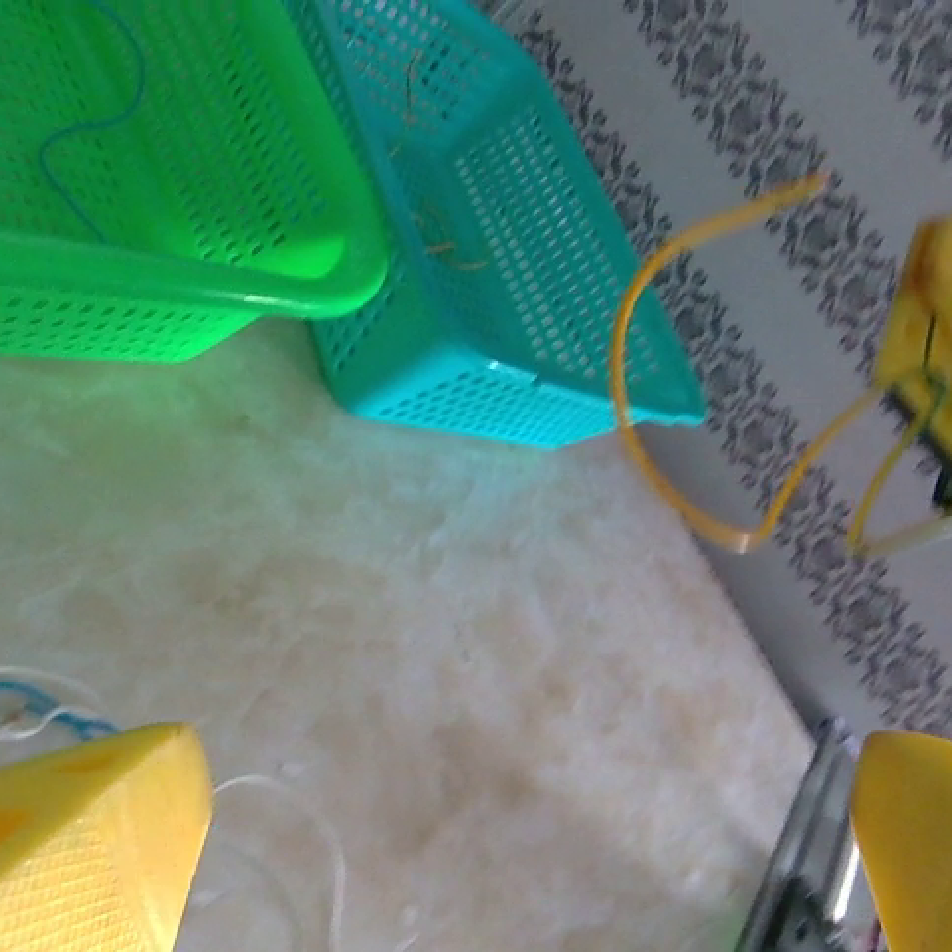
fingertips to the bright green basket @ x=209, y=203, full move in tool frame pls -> Left by 148 mm, then up by 31 mm, then forward by 307 mm.
